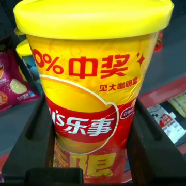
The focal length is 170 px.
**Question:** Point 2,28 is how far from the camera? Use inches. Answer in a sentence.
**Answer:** From the viewpoint of this photo, point 2,28 is 20.2 in away.

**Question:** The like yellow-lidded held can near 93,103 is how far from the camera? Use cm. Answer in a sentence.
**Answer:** The like yellow-lidded held can near 93,103 sits 7.1 cm from the camera.

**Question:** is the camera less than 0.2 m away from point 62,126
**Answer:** Yes.

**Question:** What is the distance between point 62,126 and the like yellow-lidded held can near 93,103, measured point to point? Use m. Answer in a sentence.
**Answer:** Measured in 3D, the distance from point 62,126 to the like yellow-lidded held can near 93,103 is 0.023 m.

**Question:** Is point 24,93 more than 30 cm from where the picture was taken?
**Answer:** Yes.

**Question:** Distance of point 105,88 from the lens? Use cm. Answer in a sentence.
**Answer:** The estimated depth of point 105,88 from the camera is 6.8 cm.

